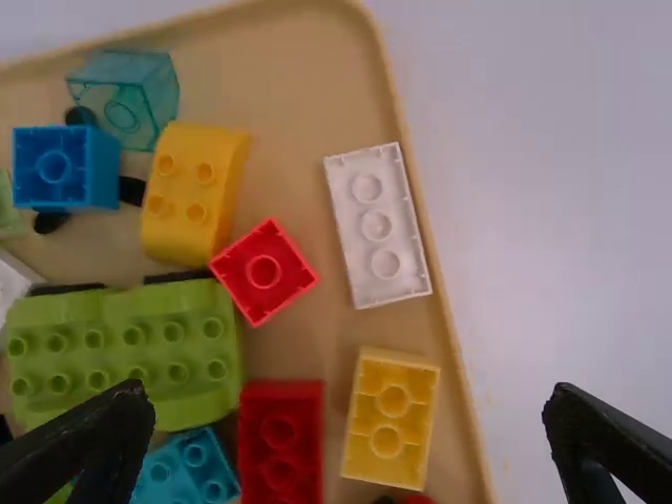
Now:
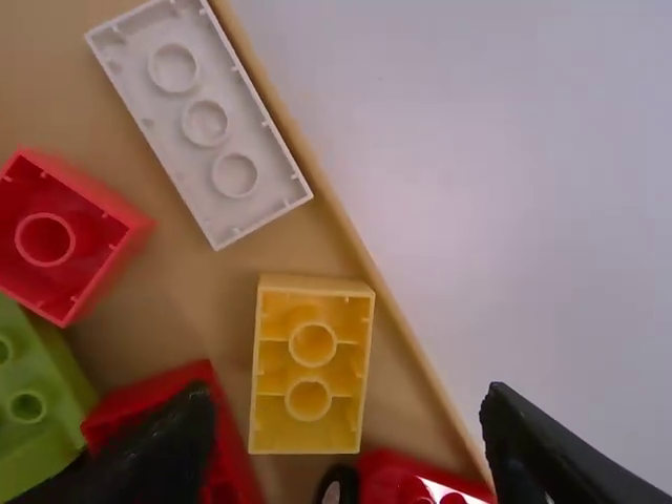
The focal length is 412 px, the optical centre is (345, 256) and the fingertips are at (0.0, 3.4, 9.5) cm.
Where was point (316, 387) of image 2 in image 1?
[392, 433]
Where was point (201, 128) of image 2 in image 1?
[372, 229]
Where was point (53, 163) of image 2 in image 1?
[284, 229]
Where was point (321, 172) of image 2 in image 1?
[442, 278]
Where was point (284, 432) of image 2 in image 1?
[366, 464]
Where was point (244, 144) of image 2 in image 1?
[397, 246]
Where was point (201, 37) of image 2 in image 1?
[390, 174]
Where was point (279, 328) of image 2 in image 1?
[371, 386]
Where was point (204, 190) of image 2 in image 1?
[362, 268]
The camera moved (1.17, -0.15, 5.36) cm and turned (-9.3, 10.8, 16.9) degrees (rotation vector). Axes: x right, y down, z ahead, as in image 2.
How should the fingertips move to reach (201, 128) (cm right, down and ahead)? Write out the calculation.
In image 1: (372, 229)
Lens distortion: small
Without the rotation = (372, 229) rotated by (9.3, -10.8, -16.9) degrees = (275, 166)
Parallax in x = 275 - 201 = 74 px
Pixels from centre = 275 - 345 = -70 px
Depth = (focal length × move right - pixels from centre × move ahead) / parallax = (412 × 1.17 - (-70) × 5.36) / 74 = (482.04 - (-375.2)) / 74 = 857.24 / 74 = 11.6 cm
Right of the camera = (x - centre x) × depth / focal length = (201 - 345) × 11.6 / 412 = -4.1 cm
Down from the camera = (y - centre y) × depth / focal length = (128 - 256) × 11.6 / 412 = -3.6 cm
Offset = (right, down, depth) - fingertips = (-4.1, -3.6, 11.6) - (0.0, 3.4, 9.5) = (-4.1, -7.0, 2.1) cm
Between the fingers? no
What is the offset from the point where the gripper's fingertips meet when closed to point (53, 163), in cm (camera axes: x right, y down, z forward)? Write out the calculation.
In image 1: (284, 229)
Lens distortion: small
Without the rotation = (284, 229) rotated by (9.3, -10.8, -16.9) degrees = (184, 191)
Parallax in x = 184 - 53 = 131 px
Pixels from centre = 184 - 345 = -161 px
Depth = (focal length × move right - pixels from centre × move ahead) / parallax = (412 × 1.17 - (-161) × 5.36) / 131 = (482.04 - (-862.96)) / 131 = 1345 / 131 = 10.3 cm
Right of the camera = (x - centre x) × depth / focal length = (53 - 345) × 10.3 / 412 = -7.3 cm
Down from the camera = (y - centre y) × depth / focal length = (163 - 256) × 10.3 / 412 = -2.3 cm
Offset = (right, down, depth) - fingertips = (-7.3, -2.3, 10.3) - (0.0, 3.4, 9.5) = (-7.3, -5.7, 0.8) cm
Between the fingers? no
